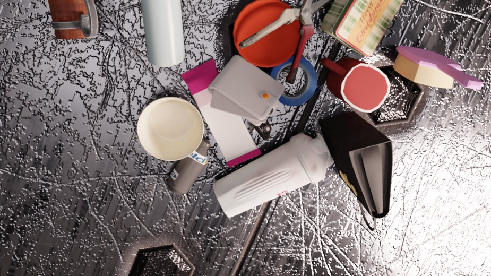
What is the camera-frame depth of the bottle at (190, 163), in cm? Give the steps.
Opposite edges: (207, 140), (172, 191)
Actual size parallel to the image plane ≈ 11.5 cm
Size in pixels = √((207 - 172)² + (191 - 140)²) = 62 px
Focal length ≈ 490 px
Distance = focal length · actual size / size in pixels = 490 · 11.5 / 62 = 90.9 cm
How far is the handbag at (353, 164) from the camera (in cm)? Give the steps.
Opposite edges: (340, 113), (385, 216)
Actual size parallel to the image plane ≈ 20.3 cm
Size in pixels = √((385 - 340)² + (216 - 113)²) = 112 px
Distance = focal length · actual size / size in pixels = 490 · 20.3 / 112 = 88.8 cm
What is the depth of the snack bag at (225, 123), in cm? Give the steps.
Opposite edges: (196, 66), (245, 161)
Actual size parallel to the image plane ≈ 19.7 cm
Size in pixels = √((245 - 196)² + (161 - 66)²) = 107 px
Distance = focal length · actual size / size in pixels = 490 · 19.7 / 107 = 90.2 cm
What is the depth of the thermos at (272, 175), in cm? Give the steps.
Opposite edges: (218, 202), (327, 148)
Actual size parallel to the image plane ≈ 22.6 cm
Size in pixels = √((327 - 218)² + (202 - 148)²) = 122 px
Distance = focal length · actual size / size in pixels = 490 · 22.6 / 122 = 90.8 cm
